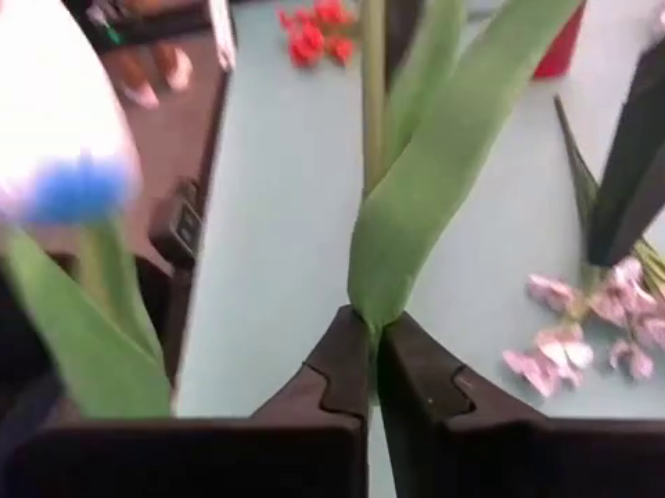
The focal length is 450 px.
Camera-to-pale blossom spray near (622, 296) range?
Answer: About 0.297 m
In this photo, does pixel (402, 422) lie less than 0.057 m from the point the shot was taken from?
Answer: No
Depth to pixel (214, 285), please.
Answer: About 0.403 m
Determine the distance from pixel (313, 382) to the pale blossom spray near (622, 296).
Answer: About 0.303 m
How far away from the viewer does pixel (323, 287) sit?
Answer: About 0.381 m
